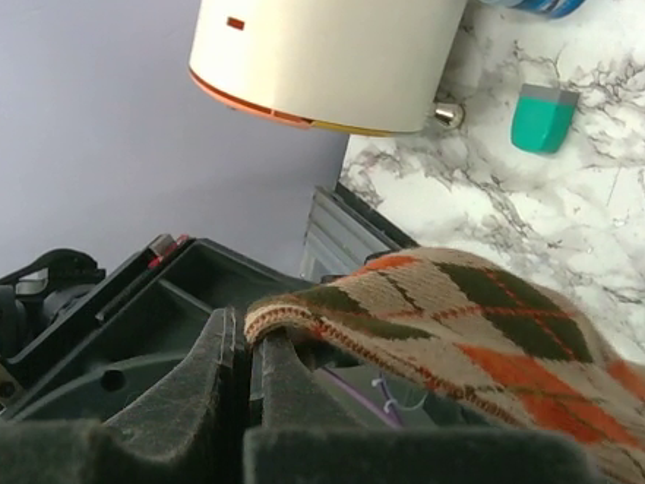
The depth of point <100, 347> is 197 mm.
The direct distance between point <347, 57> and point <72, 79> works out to 361 mm.
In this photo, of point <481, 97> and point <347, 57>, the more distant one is point <481, 97>.
